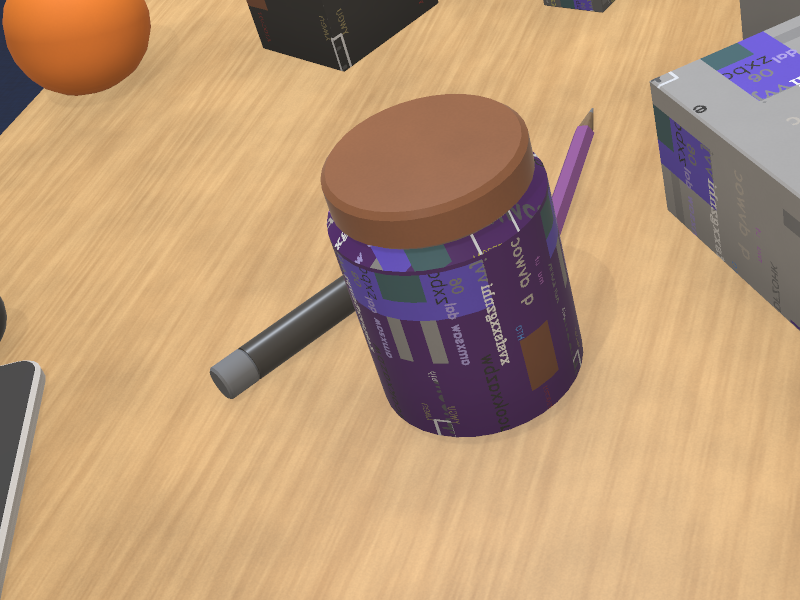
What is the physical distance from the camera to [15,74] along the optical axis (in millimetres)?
2494

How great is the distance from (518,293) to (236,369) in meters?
0.135

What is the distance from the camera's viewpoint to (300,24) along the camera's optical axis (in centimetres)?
68.5

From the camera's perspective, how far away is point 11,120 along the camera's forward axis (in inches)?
92.26

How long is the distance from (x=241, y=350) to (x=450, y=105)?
137 millimetres

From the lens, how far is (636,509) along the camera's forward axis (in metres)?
0.411

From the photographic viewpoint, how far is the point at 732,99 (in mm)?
461

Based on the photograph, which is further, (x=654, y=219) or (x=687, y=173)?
(x=654, y=219)

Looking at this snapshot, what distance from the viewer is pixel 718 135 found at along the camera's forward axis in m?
0.447

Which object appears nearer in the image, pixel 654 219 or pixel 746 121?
pixel 746 121

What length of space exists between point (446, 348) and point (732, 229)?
0.128 meters

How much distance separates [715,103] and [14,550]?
0.306 m

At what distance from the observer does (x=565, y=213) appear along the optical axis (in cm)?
53.1

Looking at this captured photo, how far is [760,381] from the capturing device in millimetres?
440

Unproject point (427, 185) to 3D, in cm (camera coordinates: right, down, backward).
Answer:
(0.9, -3.6, -39.7)

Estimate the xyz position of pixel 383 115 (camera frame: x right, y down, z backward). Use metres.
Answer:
(-0.006, -0.064, -0.436)

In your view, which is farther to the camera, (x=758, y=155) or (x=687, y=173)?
(x=687, y=173)
